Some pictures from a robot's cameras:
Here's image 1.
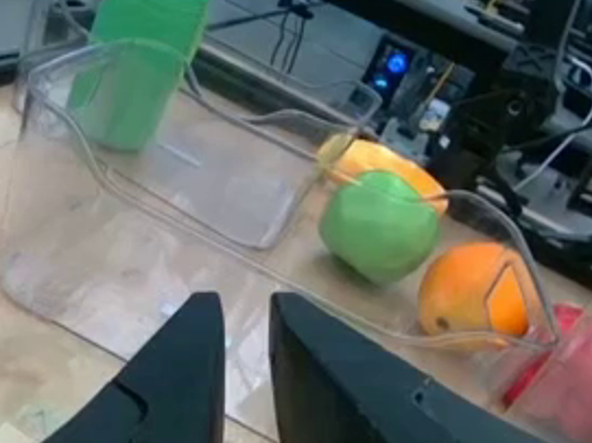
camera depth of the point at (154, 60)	0.478 m.
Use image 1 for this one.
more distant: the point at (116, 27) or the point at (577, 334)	The point at (116, 27).
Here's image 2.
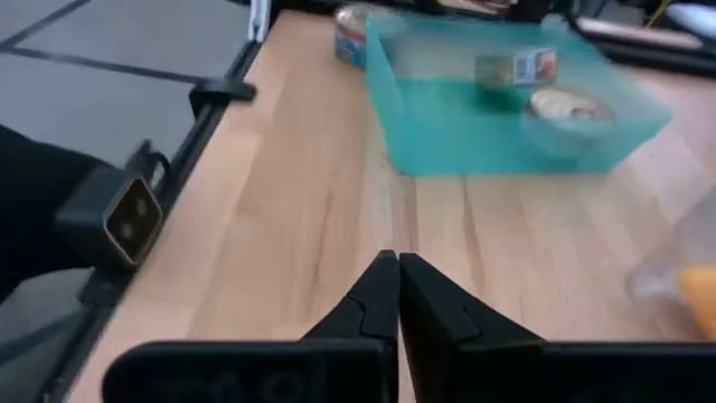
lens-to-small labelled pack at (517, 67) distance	0.352 m.
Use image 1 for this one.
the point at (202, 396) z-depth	0.072 m.
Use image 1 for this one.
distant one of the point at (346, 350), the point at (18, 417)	The point at (18, 417).
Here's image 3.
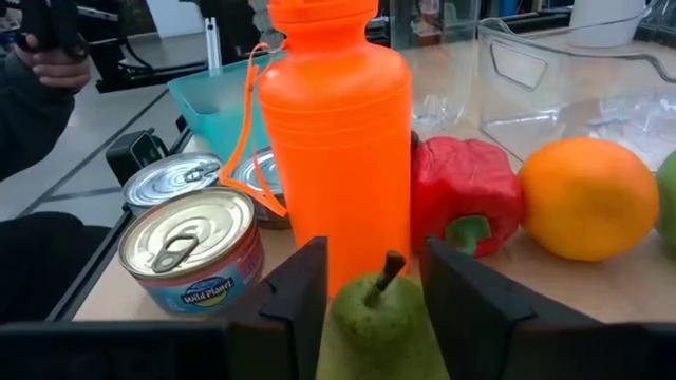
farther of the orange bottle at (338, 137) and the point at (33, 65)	The point at (33, 65).
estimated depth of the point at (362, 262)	0.182 m.
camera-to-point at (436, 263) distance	0.089 m.
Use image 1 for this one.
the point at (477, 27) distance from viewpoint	1.150 m.
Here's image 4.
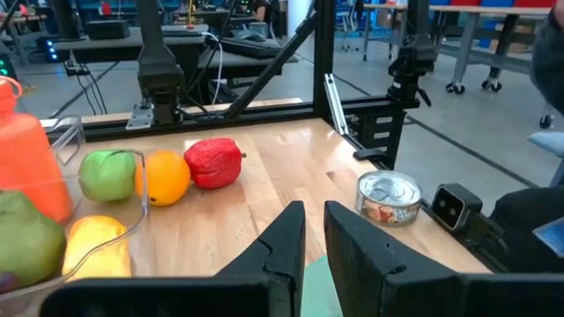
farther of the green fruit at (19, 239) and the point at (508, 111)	The point at (508, 111).
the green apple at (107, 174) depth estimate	0.396 m.
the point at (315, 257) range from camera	0.348 m.
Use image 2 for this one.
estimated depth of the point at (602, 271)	0.277 m.
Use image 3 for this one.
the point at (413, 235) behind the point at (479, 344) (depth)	0.144 m.
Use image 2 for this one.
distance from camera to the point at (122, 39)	1.950 m.
